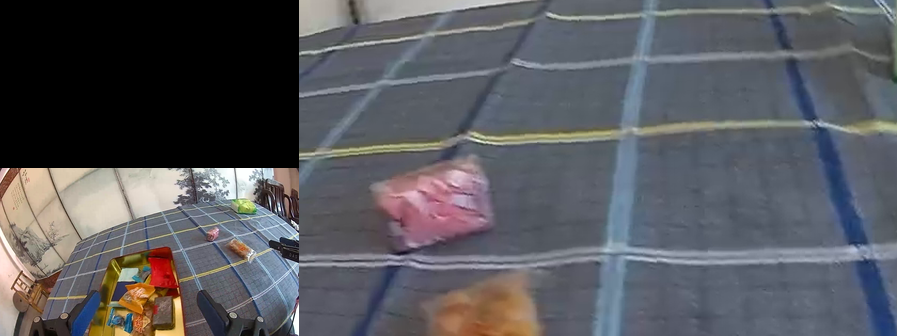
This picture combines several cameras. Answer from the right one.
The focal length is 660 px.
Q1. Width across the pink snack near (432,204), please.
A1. Around 2.0 in across.

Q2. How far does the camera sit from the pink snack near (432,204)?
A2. 11.3 in.

